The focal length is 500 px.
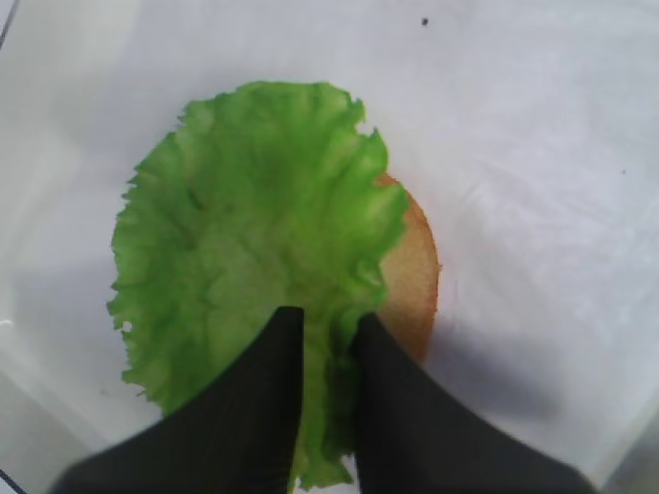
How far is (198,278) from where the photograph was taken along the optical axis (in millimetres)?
149

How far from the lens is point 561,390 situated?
142 mm

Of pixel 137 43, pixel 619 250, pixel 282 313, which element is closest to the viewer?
pixel 282 313

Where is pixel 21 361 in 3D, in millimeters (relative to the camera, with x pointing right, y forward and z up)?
(-127, 207, -53)

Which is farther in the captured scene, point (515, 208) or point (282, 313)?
point (515, 208)

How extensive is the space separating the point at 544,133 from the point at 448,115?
2.7 cm

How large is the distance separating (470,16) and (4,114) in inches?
6.63

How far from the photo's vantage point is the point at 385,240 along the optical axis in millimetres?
130

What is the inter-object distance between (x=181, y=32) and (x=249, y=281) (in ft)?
0.314

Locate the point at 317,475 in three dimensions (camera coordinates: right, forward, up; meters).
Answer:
(-0.004, 0.126, -0.061)

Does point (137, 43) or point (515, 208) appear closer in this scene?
point (515, 208)

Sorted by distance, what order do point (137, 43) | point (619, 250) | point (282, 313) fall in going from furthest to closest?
1. point (137, 43)
2. point (619, 250)
3. point (282, 313)

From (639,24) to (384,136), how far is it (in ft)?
0.242

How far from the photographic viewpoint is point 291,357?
0.315 ft

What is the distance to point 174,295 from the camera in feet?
0.499

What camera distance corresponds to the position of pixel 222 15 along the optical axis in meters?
0.172

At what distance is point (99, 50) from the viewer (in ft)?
0.618

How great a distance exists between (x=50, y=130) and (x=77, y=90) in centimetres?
2.0

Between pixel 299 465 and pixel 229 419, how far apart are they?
6.4 cm

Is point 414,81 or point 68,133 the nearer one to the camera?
point 414,81

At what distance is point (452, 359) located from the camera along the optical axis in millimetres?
151

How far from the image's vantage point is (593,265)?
0.139m

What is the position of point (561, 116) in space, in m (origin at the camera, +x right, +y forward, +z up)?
(0.064, 0.141, 0.032)
